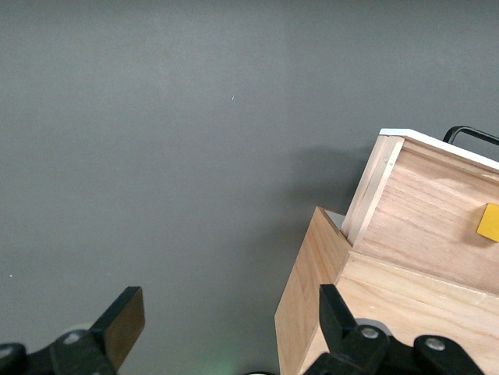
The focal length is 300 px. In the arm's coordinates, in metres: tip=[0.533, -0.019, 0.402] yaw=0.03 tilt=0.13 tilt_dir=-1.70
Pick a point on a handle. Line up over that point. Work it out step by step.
Handle: pixel (453, 132)
Going straight down, the gripper lands at: (250, 176)
Error right in the picture ≈ 0.278 m
Error up in the picture ≈ 0.081 m
Picture right, in the arm's axes = (cos(yaw), sin(yaw)) = (cos(0.03), sin(0.03)) = (1.000, 0.030)
Picture up, in the arm's axes = (-sin(yaw), cos(yaw)) = (-0.030, 1.000)
Move = error right * picture right + error up * picture up = 0.278 * (1.000, 0.030) + 0.081 * (-0.030, 1.000) = (0.276, 0.089) m
Goal = tip + move = (0.533, -0.019) + (0.276, 0.089) = (0.809, 0.070) m
Length of the move = sqrt(0.276^2 + 0.089^2) = 0.290 m
Already lined up (within 0.02 m)? 0.290 >= 0.02, so no
